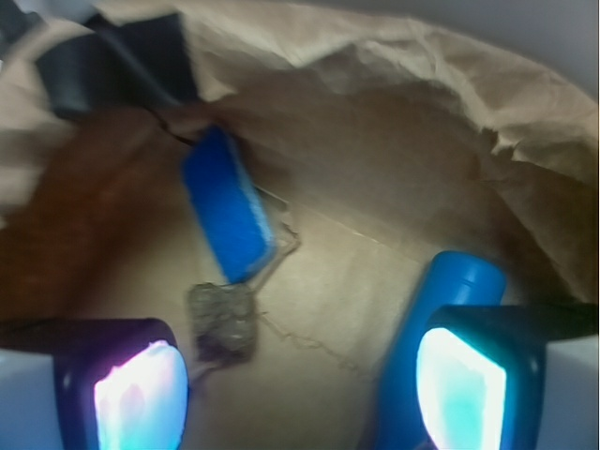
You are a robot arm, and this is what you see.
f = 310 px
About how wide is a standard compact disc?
A standard compact disc is about 12 centimeters wide.
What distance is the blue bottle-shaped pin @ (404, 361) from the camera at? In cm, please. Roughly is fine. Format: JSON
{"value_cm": 13}
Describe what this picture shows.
A gripper with lit-up tips reaches into a brown-lined space holding a blue block, a blue cylinder, a small grayish-brown lump and a dark object.
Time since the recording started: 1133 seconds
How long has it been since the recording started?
It has been 1133 seconds since the recording started.
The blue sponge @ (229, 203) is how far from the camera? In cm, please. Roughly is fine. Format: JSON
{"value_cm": 15}
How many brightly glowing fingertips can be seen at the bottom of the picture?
Two fingertips
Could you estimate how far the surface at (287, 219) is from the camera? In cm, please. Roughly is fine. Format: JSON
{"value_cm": 16}
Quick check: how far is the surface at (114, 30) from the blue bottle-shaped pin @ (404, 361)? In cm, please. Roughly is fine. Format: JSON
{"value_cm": 15}
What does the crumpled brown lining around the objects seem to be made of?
It seems to be made of paper.
